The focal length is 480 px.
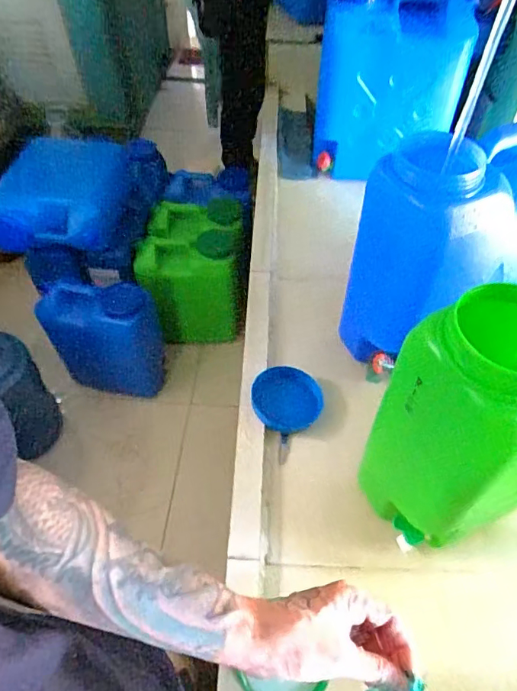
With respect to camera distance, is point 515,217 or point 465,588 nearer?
point 515,217

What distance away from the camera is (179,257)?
163.1cm

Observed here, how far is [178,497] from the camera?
1575 mm

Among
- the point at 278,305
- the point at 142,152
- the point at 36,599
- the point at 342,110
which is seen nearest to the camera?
the point at 36,599

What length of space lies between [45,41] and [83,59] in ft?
0.34

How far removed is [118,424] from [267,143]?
3.587 feet

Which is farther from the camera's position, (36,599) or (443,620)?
(443,620)

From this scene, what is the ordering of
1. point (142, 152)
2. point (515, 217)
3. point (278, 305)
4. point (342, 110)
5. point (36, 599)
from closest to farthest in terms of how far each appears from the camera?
1. point (36, 599)
2. point (515, 217)
3. point (278, 305)
4. point (342, 110)
5. point (142, 152)

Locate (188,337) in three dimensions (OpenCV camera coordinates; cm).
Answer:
(-25.9, -3.0, 180.3)

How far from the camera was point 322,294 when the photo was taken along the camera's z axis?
42.70 inches

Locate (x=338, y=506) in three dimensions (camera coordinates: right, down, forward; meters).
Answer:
(0.135, 0.271, 0.807)

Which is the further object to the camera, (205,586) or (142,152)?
(142,152)

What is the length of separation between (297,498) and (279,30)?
1.65m

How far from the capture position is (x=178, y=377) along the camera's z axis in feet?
5.74

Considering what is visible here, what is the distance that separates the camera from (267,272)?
1076mm

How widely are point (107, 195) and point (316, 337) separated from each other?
1.08 metres

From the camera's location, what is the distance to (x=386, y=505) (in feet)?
2.28

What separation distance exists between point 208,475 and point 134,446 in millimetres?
269

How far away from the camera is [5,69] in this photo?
155.4 centimetres

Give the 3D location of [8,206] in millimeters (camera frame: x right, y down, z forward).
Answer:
(-729, -404, 1434)

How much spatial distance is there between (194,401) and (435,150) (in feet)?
4.07

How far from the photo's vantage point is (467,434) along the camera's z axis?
18.69 inches

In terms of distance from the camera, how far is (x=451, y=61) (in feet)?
3.76
